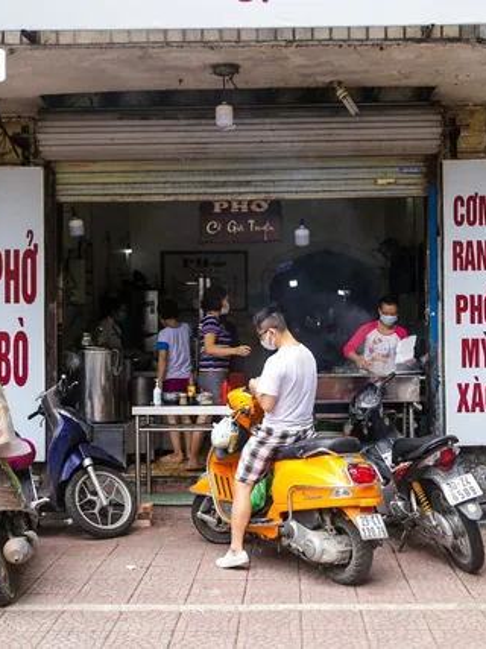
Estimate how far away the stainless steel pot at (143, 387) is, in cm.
912.5
